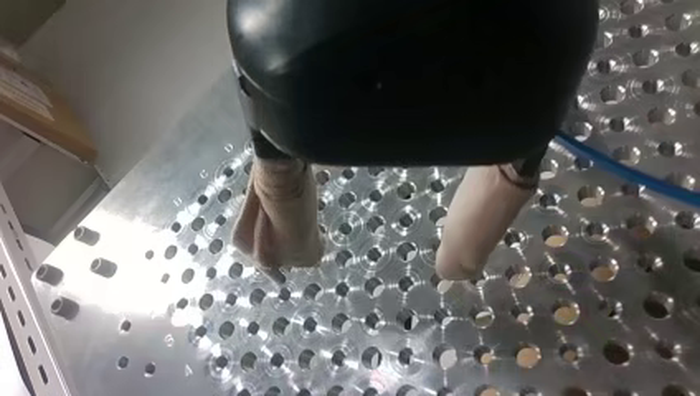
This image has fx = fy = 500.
| the surface at (x=326, y=355) distance from viewpoint | 202 mm |
| sensor-to-surface at (x=15, y=245) distance | 727 mm |
| the surface at (x=261, y=319) range from camera | 222 mm |
| spatial distance the surface at (x=520, y=319) to the surface at (x=113, y=182) | 1392 mm |
| the surface at (x=520, y=319) distance from lens | 178 mm |
| the surface at (x=164, y=282) → the surface at (x=326, y=355) length | 100 mm |
| estimated depth of the surface at (x=471, y=307) | 187 mm |
| the surface at (x=164, y=282) camera depth | 252 mm |
